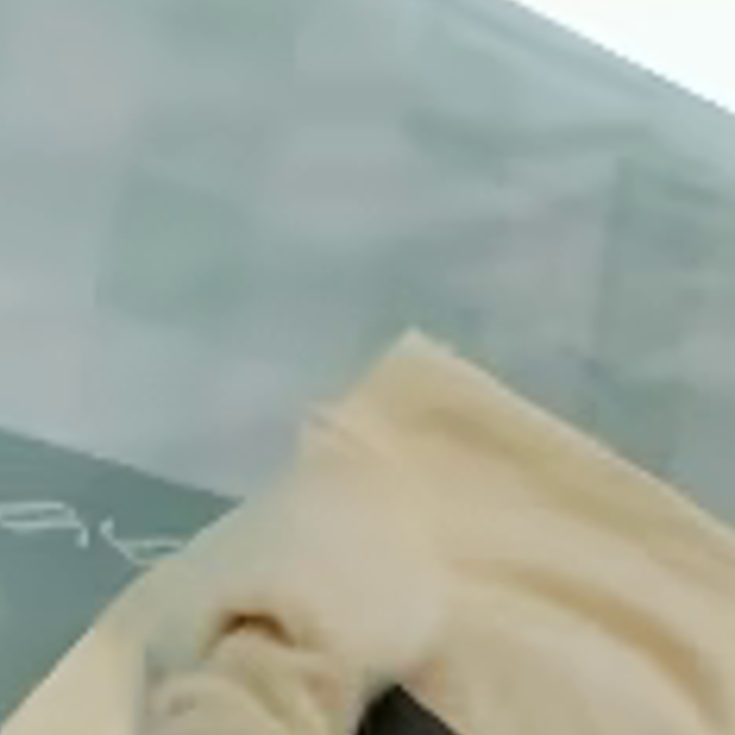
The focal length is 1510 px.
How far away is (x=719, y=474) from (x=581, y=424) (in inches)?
2.16

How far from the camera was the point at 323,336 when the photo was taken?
1.384ft

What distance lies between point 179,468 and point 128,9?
0.12 meters

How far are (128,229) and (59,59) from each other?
47 millimetres

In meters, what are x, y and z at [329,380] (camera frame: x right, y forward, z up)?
(-0.010, 0.420, -0.004)

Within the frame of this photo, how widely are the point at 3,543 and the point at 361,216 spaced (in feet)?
0.46

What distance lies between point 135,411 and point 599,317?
0.16 m

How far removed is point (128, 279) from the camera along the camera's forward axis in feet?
1.30

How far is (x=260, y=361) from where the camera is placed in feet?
1.35

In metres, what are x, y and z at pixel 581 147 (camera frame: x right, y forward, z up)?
(0.067, 0.480, 0.069)

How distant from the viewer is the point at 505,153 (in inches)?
18.30

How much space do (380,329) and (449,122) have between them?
0.07 meters

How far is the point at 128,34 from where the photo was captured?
1.348 ft

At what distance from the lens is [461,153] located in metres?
0.46

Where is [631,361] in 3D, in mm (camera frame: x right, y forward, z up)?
(82, 473, 2)

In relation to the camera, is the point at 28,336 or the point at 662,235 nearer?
the point at 28,336

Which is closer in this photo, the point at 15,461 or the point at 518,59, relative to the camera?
the point at 15,461

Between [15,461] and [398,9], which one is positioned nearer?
[15,461]

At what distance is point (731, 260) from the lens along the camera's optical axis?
50.2 centimetres

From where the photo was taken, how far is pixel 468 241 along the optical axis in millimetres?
452

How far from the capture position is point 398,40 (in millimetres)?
454
